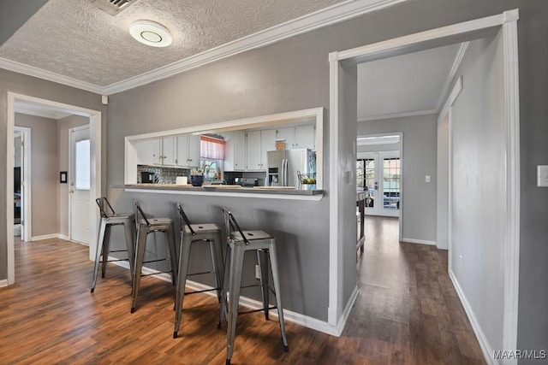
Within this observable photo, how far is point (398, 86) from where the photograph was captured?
12.0 feet

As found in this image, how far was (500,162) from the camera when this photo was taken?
150cm

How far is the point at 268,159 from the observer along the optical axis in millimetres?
5586

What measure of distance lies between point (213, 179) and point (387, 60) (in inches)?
159

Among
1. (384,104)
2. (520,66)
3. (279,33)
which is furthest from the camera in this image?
(384,104)

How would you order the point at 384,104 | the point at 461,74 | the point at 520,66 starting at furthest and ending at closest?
the point at 384,104 → the point at 461,74 → the point at 520,66

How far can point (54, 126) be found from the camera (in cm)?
500

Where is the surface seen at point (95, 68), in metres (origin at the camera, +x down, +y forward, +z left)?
(-1.25, 2.90, 1.97)

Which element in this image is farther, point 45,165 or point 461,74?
point 45,165

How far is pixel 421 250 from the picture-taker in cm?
430

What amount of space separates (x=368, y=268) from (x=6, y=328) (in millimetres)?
3558

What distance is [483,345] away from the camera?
1.79m

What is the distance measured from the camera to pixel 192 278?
275 cm

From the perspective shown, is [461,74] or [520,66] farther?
[461,74]

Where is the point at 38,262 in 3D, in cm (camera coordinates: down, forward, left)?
(108, 352, 314)

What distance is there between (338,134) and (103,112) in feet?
10.8

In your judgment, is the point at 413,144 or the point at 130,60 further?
the point at 413,144

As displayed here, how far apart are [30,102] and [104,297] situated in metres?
2.35

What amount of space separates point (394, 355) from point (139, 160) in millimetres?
3453

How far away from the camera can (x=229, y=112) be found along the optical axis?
2445mm

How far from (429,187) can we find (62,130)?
22.7 feet

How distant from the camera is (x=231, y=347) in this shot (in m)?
1.64

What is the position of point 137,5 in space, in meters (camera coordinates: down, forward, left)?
(-1.23, 1.83, 0.95)
